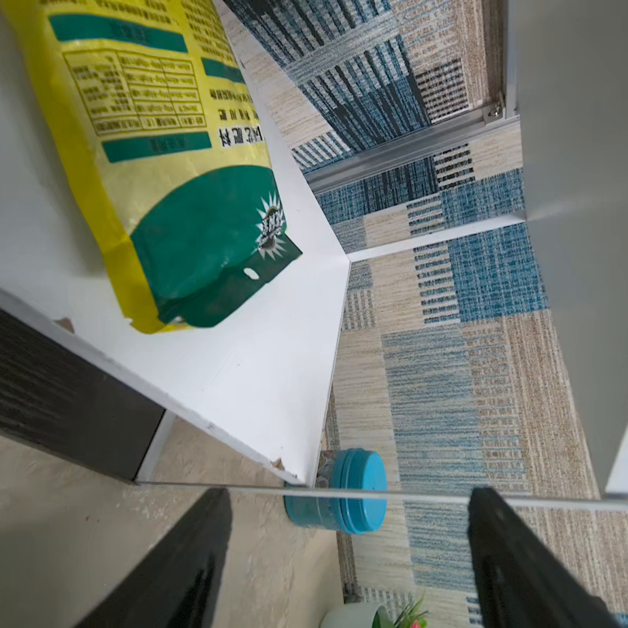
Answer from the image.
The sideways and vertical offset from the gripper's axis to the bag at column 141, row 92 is 7.2 centimeters to the left and 9.4 centimeters up.
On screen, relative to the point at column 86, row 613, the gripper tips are higher.
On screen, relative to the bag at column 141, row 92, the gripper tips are lower.
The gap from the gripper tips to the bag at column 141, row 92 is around 14.0 centimeters.
